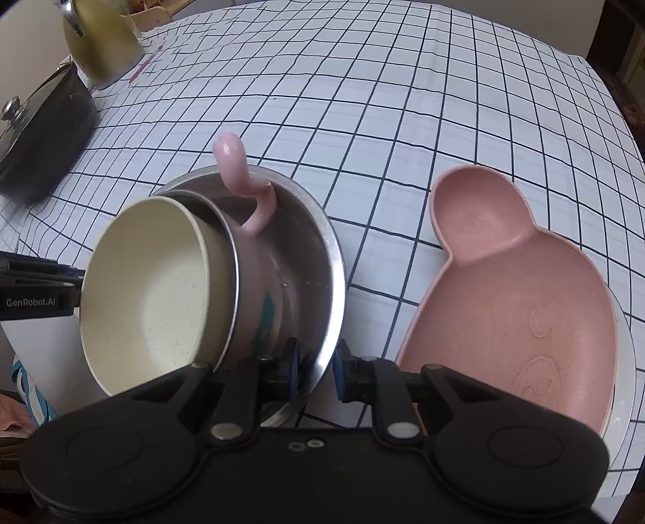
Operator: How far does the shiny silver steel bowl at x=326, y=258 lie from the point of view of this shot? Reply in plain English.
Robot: The scene depth at the shiny silver steel bowl at x=326, y=258 is 14.7cm.
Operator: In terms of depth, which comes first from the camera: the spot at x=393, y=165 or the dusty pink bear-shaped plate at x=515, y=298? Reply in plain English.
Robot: Measured from the camera, the closer of the spot at x=393, y=165 and the dusty pink bear-shaped plate at x=515, y=298 is the dusty pink bear-shaped plate at x=515, y=298.
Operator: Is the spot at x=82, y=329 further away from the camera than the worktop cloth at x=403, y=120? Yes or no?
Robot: No
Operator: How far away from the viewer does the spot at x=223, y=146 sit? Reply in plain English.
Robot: The image puts the spot at x=223, y=146 at a depth of 13.4cm.
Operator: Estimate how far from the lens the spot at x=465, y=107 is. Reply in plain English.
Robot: Along the camera's viewing axis, the spot at x=465, y=107 is 25.2cm out.
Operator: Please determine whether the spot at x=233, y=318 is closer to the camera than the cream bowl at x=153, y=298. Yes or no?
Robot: Yes
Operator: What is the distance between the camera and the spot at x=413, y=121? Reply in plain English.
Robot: Seen from the camera, the spot at x=413, y=121 lies at a depth of 25.2cm.
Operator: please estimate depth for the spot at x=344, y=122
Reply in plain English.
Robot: Measured from the camera, the spot at x=344, y=122 is 26.4cm away.
